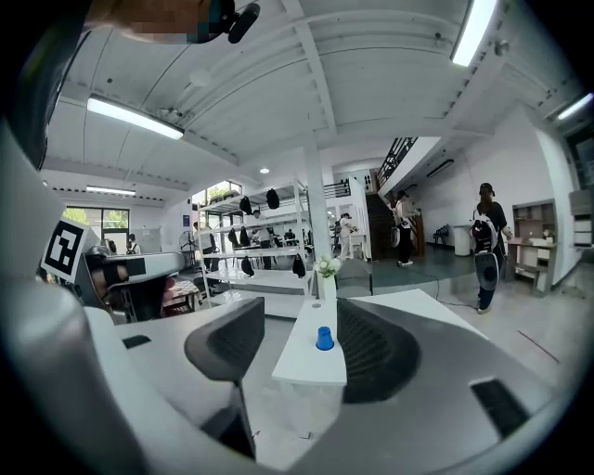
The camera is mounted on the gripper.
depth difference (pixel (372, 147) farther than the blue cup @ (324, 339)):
3.57 m
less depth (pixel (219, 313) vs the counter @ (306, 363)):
Pixel (219, 313)
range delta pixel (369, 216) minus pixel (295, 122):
1.86 m
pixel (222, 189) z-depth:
5.27 m
